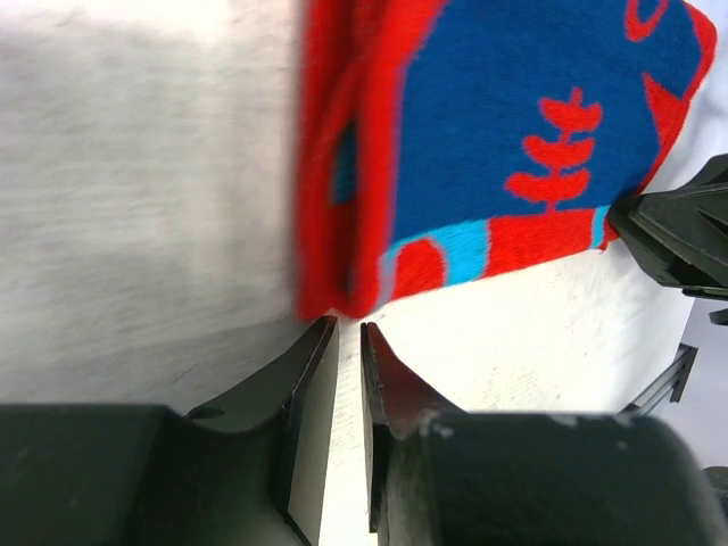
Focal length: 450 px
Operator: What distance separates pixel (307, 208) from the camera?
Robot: Somewhere near 12.7 centimetres.
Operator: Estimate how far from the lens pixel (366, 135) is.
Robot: Looks like 12.4 centimetres.
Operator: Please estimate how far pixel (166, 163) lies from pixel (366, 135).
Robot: About 5.3 centimetres.
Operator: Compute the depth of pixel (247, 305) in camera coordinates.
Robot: About 12.9 centimetres.
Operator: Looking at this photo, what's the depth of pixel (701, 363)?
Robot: That's 64.3 centimetres.
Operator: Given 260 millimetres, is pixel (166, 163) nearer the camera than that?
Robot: yes
